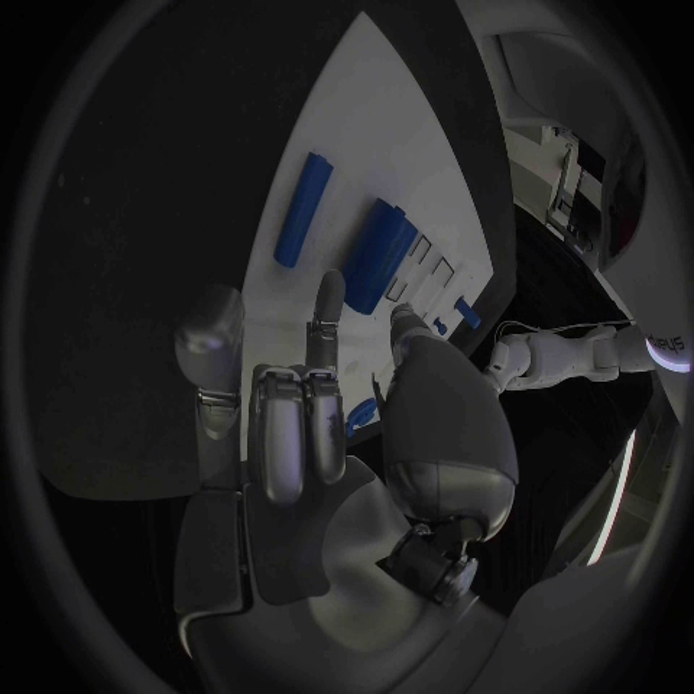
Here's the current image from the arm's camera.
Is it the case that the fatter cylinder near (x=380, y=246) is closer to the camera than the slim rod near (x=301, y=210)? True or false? false
